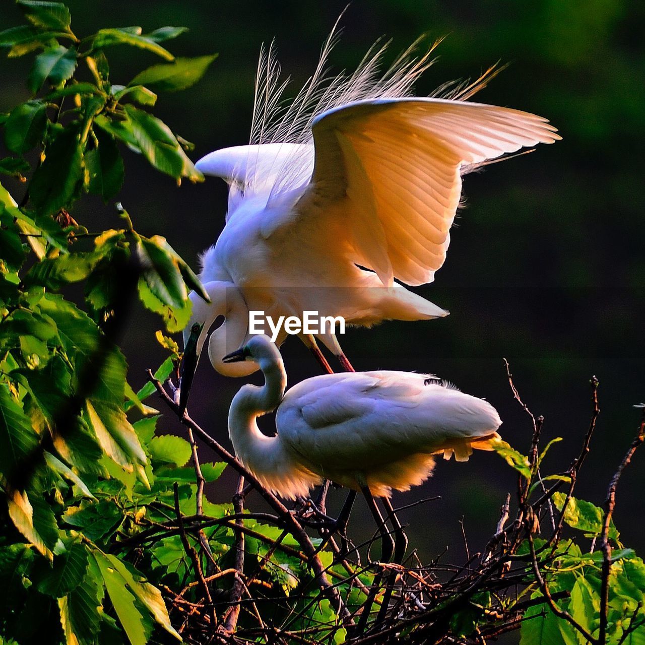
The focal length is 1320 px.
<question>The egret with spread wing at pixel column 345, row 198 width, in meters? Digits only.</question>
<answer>0.71</answer>
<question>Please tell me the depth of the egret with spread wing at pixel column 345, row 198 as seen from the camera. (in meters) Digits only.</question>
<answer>2.21</answer>
